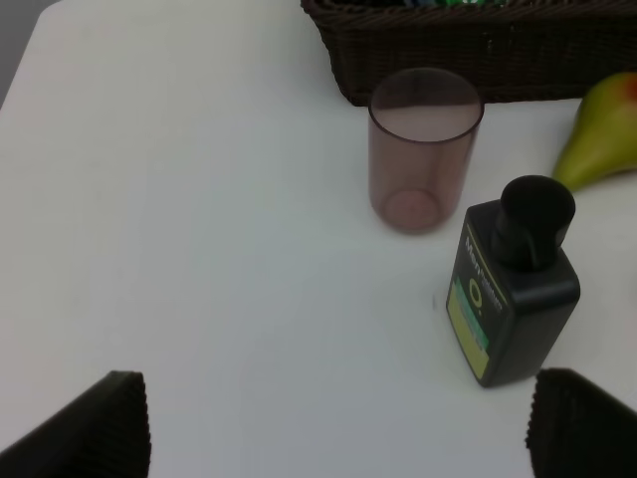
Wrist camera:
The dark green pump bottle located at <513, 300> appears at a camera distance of 27 centimeters.
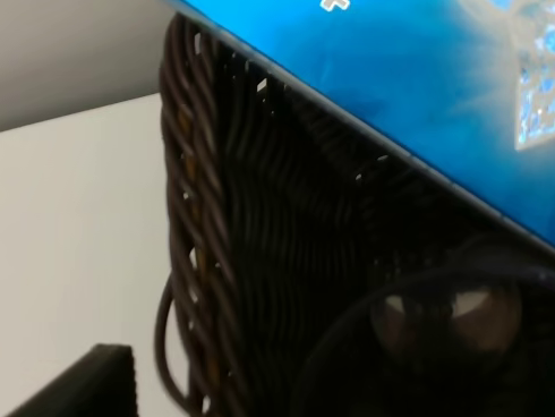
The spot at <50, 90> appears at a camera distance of 30 centimeters.
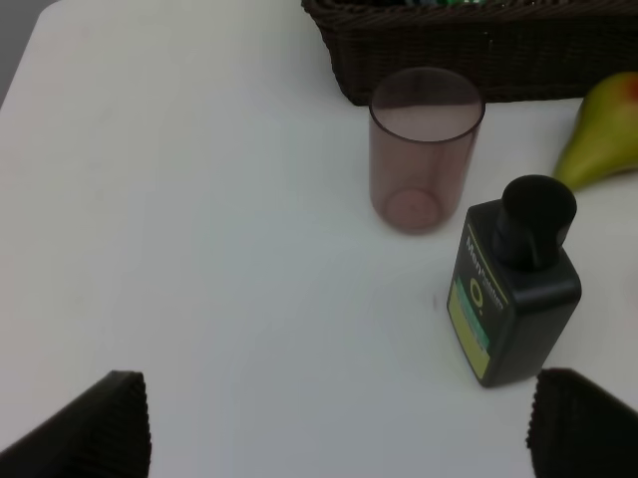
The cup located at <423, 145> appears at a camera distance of 33 centimeters.
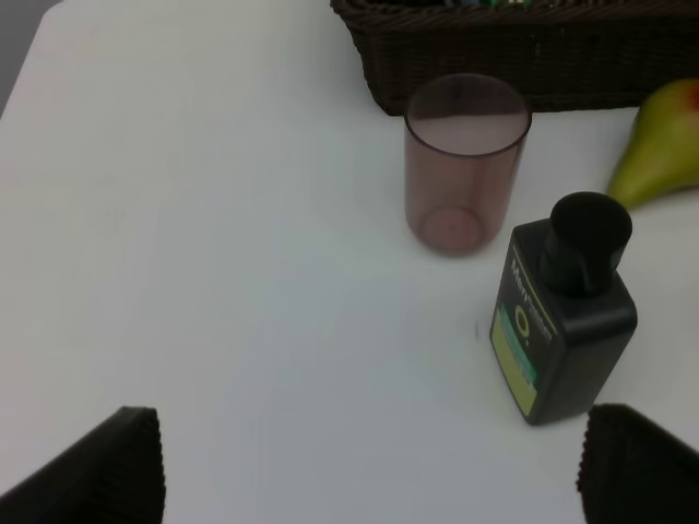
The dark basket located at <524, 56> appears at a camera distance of 43 centimeters.
